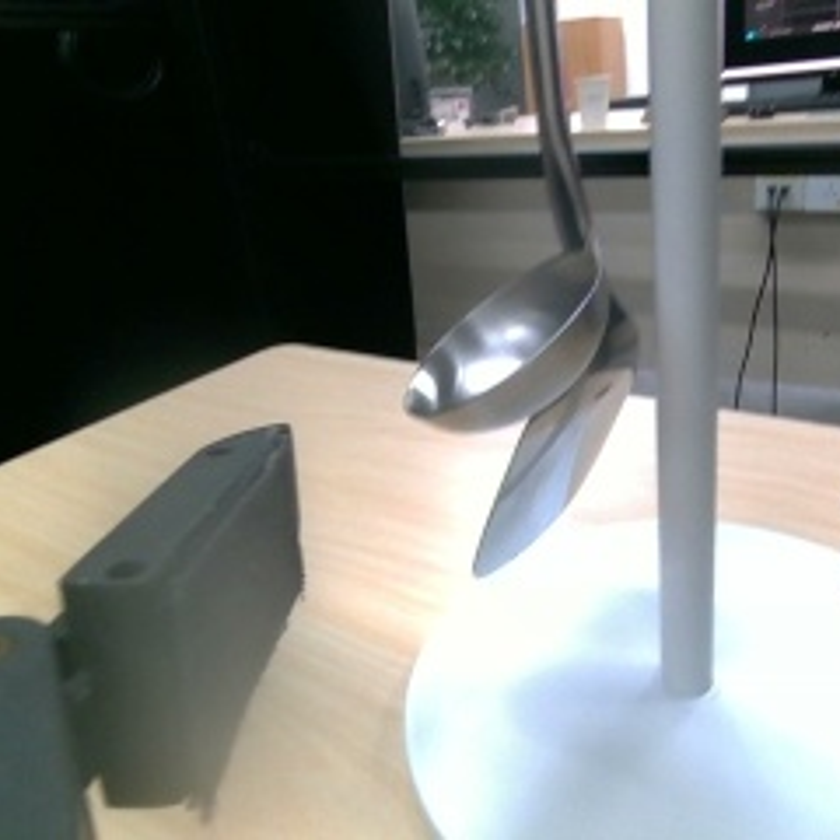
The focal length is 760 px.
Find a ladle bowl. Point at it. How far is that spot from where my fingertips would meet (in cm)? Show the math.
Where the fingertips would meet: at (569, 462), depth ≈ 11.2 cm
Ladle bowl: at (533, 306), depth ≈ 22.8 cm
Forward = object depth - fingertip depth = 22.8 - 11.2 = 11.6 cm
Right of the fingertips ≈ -0.2 cm
Down from the fingertips ≈ -4.0 cm
Total distance = √(forward² + right² + down²) = √(11.6² + (-0.2)² + (-4.0)²) = 12.3 cm
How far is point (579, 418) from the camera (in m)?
0.25
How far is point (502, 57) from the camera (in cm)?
426.5
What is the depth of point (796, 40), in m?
1.53
